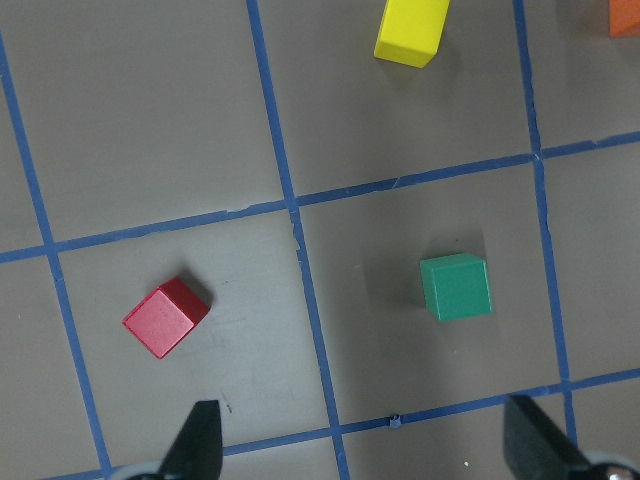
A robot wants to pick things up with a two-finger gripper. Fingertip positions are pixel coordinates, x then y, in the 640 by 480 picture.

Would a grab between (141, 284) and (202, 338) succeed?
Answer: Yes

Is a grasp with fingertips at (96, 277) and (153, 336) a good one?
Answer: No

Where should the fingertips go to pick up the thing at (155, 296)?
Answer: [[139, 282], [199, 346]]

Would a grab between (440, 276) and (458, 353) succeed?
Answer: No

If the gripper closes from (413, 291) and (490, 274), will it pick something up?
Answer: Yes

